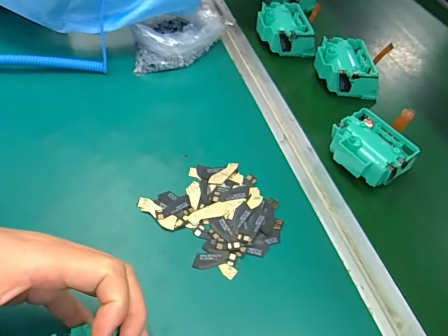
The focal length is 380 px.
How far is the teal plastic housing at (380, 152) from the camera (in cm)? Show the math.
Endpoints: (333, 124), (400, 175)
Real size ≈ 8.9 cm
Size in the image = √((400 - 333)² + (175 - 124)²) = 84 px
Distance from the camera = focal length · real size / size in the image = 380 · 8.9 / 84 = 40.3 cm
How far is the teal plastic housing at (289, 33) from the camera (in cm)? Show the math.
Endpoints: (256, 30), (313, 30)
Real size ≈ 8.0 cm
Size in the image = 313 - 256 = 57 px
Distance from the camera = focal length · real size / size in the image = 380 · 8.0 / 57 = 53.3 cm
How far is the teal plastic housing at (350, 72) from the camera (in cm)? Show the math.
Endpoints: (314, 67), (376, 67)
Real size ≈ 8.0 cm
Size in the image = 376 - 314 = 62 px
Distance from the camera = focal length · real size / size in the image = 380 · 8.0 / 62 = 49.0 cm
